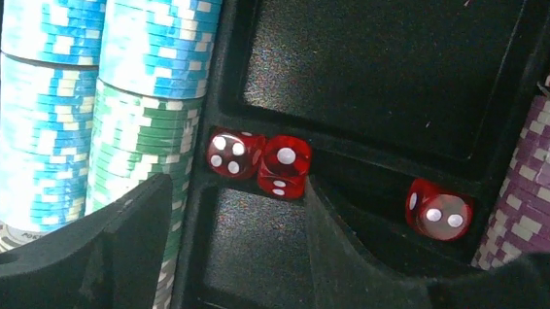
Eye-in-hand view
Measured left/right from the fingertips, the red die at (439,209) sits 7 centimeters right.
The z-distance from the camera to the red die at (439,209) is 14 centimeters.
